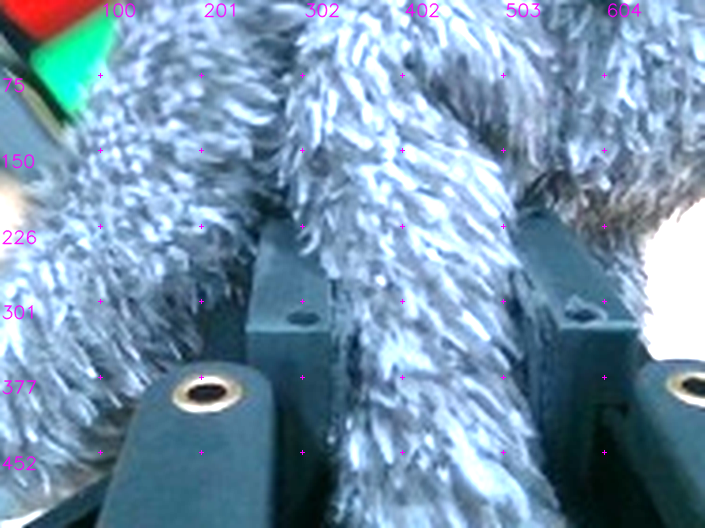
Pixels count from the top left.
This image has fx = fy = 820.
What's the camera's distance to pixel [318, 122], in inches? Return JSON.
{"answer_in": 3.3}
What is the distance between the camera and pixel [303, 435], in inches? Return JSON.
{"answer_in": 2.9}
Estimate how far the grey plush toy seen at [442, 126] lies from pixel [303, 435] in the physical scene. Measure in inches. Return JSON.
{"answer_in": 1.3}
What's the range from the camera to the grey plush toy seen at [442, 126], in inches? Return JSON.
{"answer_in": 3.3}
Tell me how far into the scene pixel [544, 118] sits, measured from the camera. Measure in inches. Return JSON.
{"answer_in": 3.5}
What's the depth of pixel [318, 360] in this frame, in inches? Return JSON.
{"answer_in": 2.9}
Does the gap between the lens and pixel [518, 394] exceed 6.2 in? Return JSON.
{"answer": false}
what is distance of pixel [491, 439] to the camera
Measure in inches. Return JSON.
{"answer_in": 2.9}
